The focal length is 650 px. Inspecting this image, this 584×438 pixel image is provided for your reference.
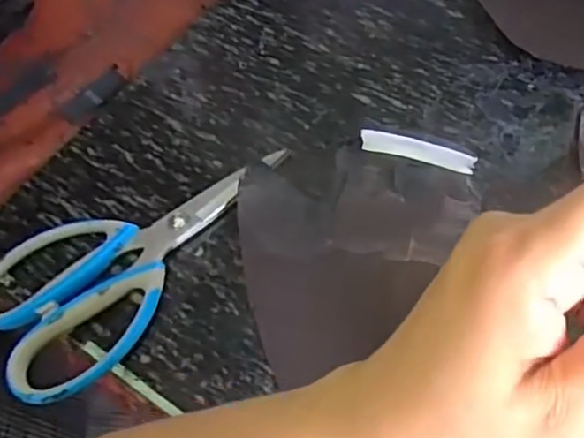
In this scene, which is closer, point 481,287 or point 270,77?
point 481,287

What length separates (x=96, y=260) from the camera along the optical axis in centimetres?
41.6

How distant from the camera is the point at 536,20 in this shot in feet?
1.38

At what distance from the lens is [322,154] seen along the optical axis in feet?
1.38

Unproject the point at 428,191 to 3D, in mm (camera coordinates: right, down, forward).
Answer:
(78, -16, 364)

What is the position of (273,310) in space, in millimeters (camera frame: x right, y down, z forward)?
(-8, 50, 375)

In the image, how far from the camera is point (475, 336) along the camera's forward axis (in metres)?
0.17

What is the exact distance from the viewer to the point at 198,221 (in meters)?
0.41

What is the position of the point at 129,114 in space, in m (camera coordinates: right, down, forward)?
(-0.105, -0.071, 0.479)

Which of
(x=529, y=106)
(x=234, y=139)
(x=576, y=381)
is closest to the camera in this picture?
(x=576, y=381)

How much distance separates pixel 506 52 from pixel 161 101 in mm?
240

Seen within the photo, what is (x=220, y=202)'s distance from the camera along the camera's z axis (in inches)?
16.19

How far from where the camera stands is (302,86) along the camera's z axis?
17.99 inches

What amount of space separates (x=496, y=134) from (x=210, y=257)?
19.0 cm

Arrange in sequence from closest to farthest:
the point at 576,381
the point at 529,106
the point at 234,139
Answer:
the point at 576,381
the point at 529,106
the point at 234,139

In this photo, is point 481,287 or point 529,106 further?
point 529,106

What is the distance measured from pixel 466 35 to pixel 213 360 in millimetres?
270

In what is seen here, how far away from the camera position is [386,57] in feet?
1.48

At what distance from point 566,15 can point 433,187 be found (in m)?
0.17

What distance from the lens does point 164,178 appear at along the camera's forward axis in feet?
1.46

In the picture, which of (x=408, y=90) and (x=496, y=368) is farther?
(x=408, y=90)

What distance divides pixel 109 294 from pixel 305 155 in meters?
0.14

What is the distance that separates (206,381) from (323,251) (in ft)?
0.30
